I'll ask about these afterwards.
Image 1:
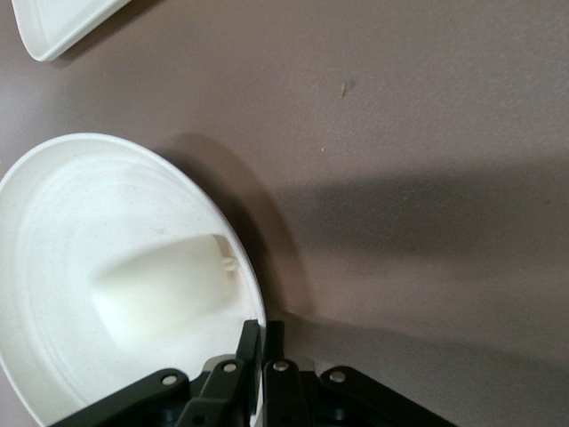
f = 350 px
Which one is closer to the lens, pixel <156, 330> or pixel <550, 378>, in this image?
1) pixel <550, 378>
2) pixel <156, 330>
1
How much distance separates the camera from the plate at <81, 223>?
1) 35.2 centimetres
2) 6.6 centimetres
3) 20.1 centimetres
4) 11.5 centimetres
3
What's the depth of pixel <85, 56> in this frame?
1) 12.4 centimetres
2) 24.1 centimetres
2
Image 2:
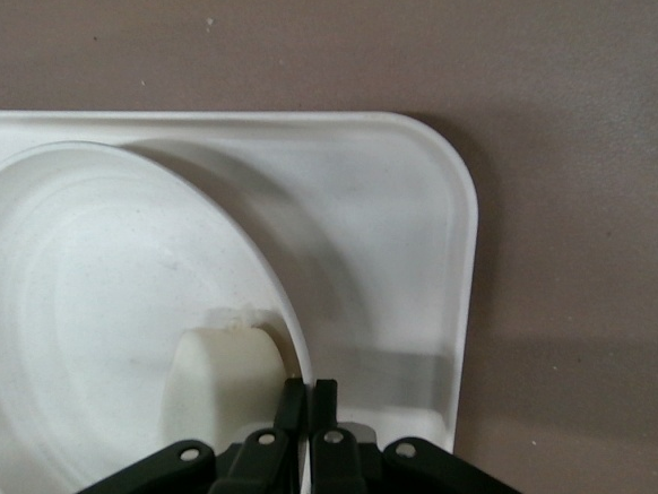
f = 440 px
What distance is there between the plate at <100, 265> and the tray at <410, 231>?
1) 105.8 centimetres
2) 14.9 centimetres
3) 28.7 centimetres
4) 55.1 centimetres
2
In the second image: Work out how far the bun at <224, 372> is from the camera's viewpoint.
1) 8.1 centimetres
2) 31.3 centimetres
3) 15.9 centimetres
3
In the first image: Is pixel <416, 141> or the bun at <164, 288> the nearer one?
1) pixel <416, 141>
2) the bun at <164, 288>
1
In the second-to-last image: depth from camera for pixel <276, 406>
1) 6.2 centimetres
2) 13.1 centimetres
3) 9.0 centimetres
3
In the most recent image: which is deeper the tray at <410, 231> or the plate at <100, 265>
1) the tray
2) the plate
2
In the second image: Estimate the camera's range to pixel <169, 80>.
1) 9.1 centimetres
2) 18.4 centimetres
2
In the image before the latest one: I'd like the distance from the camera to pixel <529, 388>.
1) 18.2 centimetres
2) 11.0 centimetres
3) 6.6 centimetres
2
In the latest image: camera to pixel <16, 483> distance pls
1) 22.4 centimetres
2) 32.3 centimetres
1
